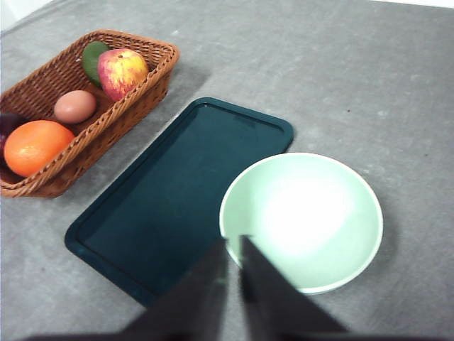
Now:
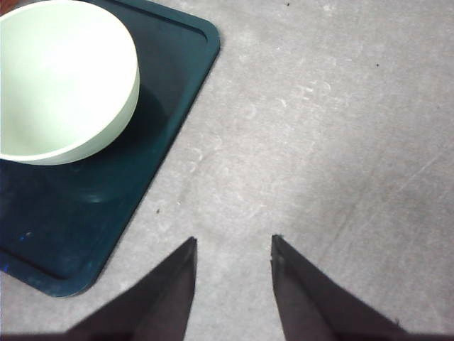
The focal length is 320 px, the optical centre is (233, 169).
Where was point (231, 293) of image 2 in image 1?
hidden
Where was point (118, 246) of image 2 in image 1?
hidden
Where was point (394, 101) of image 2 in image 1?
[443, 184]
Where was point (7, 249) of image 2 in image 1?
[121, 268]
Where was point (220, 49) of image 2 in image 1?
[293, 139]
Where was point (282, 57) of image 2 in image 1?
[343, 147]
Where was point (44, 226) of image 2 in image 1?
[150, 255]
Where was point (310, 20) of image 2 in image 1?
[366, 121]
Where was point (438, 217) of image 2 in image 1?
out of view
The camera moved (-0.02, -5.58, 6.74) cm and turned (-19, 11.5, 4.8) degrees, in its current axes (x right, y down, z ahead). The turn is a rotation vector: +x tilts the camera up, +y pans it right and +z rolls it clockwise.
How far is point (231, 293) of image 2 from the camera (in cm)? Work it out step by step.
Same point in image 1: hidden, so can't triangulate
Depth ~ 23.8 cm
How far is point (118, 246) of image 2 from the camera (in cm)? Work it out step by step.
Same point in image 1: hidden, so can't triangulate
Depth ~ 25.0 cm
